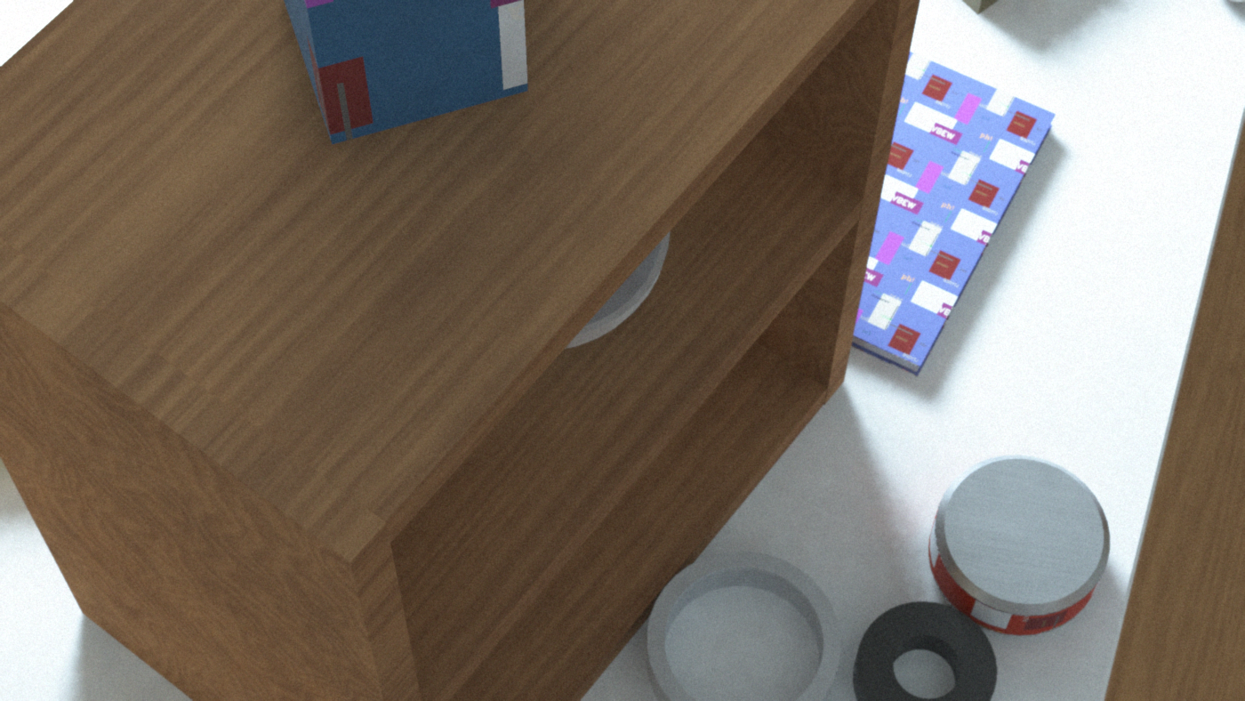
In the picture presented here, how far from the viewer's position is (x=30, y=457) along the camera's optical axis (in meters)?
0.934

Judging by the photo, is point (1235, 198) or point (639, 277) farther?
point (1235, 198)

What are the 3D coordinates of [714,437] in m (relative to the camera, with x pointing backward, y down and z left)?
(-1.156, 0.044, -0.046)

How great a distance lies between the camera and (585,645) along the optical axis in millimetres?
1102

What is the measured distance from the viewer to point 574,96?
0.818 meters

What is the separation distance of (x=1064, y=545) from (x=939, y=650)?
7.9cm

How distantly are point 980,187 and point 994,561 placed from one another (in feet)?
0.752

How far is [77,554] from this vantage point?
3.353 feet

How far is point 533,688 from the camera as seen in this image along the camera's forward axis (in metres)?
1.092

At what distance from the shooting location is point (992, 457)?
1137 millimetres

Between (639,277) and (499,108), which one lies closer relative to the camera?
(499,108)

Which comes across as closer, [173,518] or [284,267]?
[284,267]

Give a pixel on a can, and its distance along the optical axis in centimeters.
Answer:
[1018, 544], 111.0 centimeters

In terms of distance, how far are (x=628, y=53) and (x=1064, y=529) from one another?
40.6 centimetres

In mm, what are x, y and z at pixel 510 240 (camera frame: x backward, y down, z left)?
(-789, -38, 38)

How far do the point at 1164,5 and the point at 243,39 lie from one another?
660 mm

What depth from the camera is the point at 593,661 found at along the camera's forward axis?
3.604 ft

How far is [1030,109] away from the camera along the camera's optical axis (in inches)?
49.58
